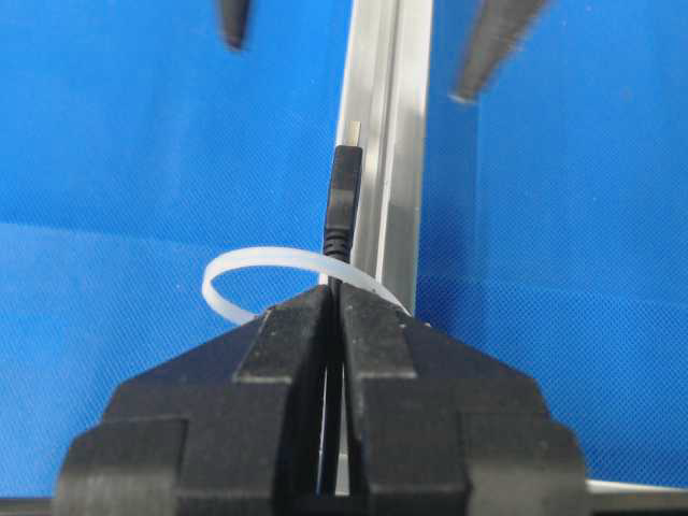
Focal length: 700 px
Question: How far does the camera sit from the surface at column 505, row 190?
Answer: 9.9 inches

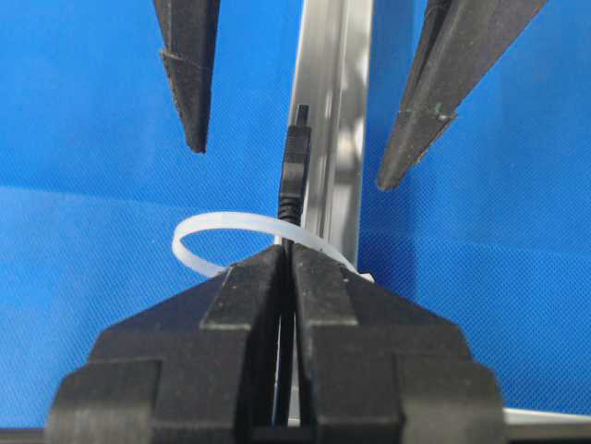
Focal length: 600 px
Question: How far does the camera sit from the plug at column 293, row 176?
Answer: 5.8 inches

